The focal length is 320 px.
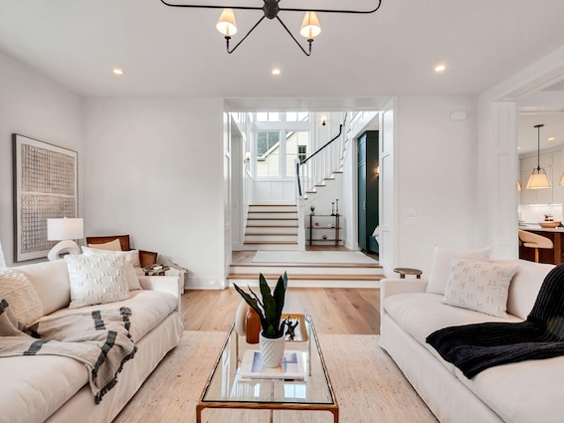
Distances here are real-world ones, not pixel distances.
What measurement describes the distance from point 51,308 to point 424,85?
4659 millimetres

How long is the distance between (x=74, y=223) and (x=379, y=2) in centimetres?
359

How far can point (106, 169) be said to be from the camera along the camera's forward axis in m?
4.55

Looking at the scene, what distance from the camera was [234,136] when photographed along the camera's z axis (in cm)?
669

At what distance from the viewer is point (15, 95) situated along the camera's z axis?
129 inches

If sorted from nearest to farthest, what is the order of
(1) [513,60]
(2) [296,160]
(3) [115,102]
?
(1) [513,60], (3) [115,102], (2) [296,160]

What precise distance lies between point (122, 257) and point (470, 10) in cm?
352

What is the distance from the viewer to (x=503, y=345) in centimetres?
168

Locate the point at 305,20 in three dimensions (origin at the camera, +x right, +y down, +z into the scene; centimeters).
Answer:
(15, -122, 203)

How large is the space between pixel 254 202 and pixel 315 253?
326cm

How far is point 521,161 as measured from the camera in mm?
8990

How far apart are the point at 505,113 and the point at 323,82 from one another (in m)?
2.50

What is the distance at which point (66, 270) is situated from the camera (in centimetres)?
239

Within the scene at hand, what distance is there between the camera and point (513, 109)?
4.35 m

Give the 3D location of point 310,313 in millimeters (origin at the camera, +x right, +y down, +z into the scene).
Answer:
(330, 1176, 3680)

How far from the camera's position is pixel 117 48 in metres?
3.12

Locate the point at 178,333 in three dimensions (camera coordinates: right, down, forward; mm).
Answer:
(-900, 1063, 2707)

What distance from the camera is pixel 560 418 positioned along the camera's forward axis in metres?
1.12

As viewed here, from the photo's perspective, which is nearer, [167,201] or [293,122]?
[167,201]

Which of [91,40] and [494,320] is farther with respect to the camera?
[91,40]

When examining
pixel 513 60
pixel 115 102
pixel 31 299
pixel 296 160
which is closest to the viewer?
pixel 31 299

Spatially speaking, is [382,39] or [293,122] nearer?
[382,39]

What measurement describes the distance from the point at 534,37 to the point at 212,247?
4.32 m
